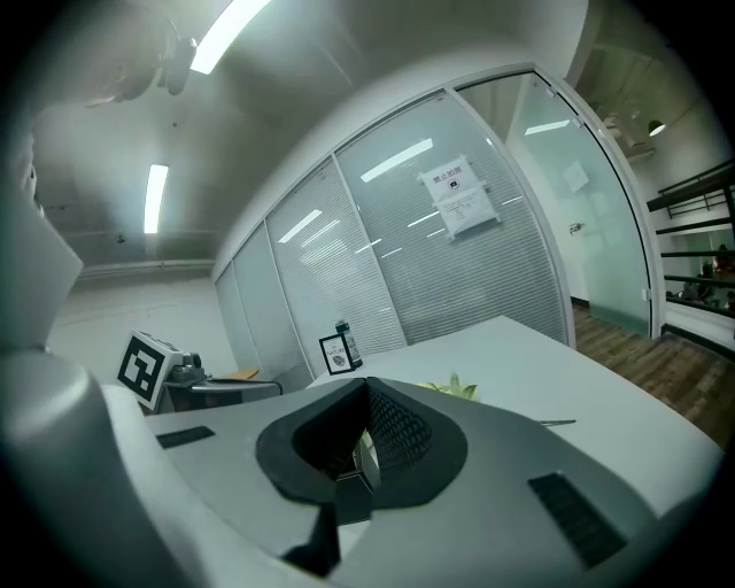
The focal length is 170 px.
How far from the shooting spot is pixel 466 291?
0.996 m

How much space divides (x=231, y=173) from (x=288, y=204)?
5.929 feet

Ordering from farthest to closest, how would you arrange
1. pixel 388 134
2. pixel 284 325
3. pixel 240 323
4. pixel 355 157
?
pixel 240 323, pixel 284 325, pixel 355 157, pixel 388 134

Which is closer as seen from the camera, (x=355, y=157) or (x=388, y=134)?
(x=388, y=134)

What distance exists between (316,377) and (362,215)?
163.9 centimetres

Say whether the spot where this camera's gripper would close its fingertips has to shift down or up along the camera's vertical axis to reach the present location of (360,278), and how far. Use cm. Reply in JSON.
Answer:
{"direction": "up", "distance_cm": 16.6}

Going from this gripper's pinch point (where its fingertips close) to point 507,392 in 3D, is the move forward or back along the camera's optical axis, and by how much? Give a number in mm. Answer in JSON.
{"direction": "forward", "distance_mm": 187}

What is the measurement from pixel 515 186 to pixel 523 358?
3.441ft

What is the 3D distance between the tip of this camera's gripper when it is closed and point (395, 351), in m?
0.847

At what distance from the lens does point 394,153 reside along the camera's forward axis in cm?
108.4

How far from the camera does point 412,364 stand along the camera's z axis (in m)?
0.657

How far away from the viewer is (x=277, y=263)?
179.8 centimetres

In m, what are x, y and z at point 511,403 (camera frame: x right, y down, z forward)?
(0.294, 0.226, 0.256)

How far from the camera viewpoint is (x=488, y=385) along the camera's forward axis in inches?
13.69

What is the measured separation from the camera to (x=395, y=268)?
1193mm

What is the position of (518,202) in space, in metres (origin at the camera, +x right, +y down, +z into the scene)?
(0.917, -0.551, 0.782)

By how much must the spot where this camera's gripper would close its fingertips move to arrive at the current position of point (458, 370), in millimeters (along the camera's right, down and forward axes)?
(292, 189, 372)

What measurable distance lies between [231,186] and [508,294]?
3.849m

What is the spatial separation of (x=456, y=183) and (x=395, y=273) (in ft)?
2.399

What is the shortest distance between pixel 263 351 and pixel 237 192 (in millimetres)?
2518

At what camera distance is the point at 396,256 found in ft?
3.868

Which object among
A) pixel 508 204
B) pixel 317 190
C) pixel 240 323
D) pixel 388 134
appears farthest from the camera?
pixel 240 323

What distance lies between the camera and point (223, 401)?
13.2 cm

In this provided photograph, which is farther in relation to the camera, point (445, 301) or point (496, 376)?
point (445, 301)

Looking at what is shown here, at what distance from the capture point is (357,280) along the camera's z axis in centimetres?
133.7

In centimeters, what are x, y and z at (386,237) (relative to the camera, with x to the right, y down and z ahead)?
(13.5, -40.0, 119.6)

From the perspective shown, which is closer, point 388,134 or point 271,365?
point 388,134
